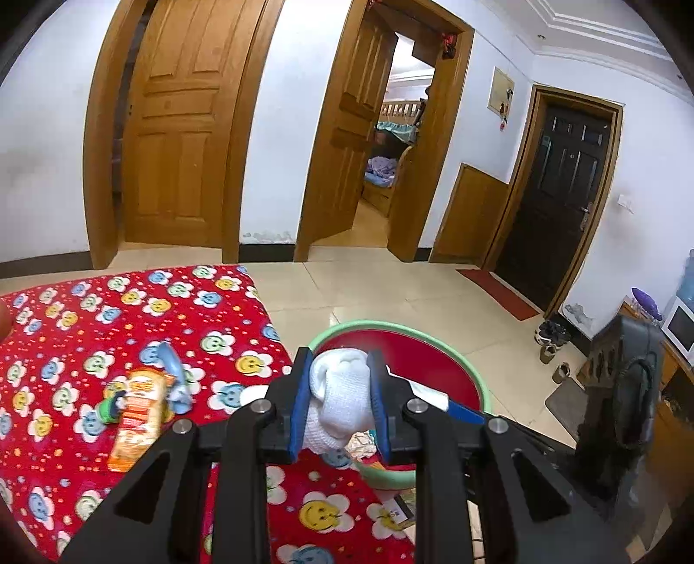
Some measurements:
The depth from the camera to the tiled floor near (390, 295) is 160 cm.
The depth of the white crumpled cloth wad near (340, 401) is 11 cm.
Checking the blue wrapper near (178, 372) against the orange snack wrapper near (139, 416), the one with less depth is the orange snack wrapper.
